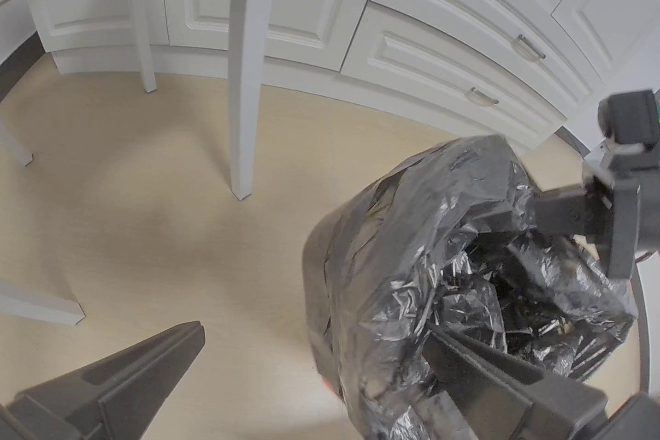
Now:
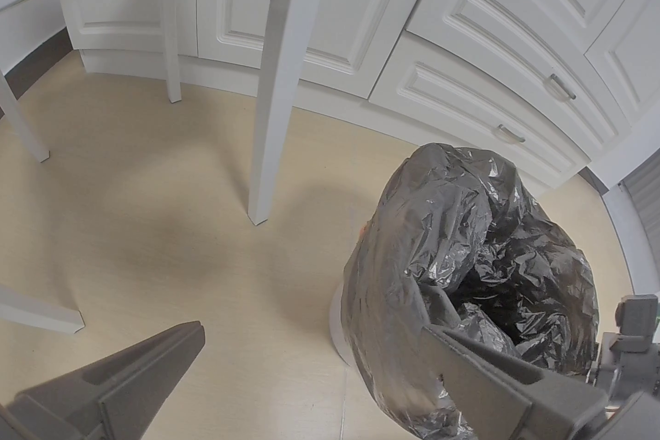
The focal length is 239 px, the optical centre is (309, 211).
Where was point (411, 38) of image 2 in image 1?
[376, 8]
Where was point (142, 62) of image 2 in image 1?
[114, 57]
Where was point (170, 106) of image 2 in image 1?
[146, 96]
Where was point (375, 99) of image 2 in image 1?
[347, 71]
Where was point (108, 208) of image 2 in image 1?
[95, 201]
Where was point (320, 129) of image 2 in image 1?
[295, 105]
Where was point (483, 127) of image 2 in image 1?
[456, 91]
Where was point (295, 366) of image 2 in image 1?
[292, 331]
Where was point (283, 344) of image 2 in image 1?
[278, 311]
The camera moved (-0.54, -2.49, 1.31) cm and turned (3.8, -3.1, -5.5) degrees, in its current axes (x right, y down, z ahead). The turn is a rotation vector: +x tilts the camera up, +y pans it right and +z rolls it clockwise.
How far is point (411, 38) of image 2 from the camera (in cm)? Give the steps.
Match in image 1: (376, 8)
Lens distortion: too large to triangulate
Estimated depth ≈ 37.4 cm
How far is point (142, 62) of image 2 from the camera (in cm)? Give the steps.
Match in image 1: (114, 57)
Lens distortion: too large to triangulate
Estimated depth ≈ 46.8 cm
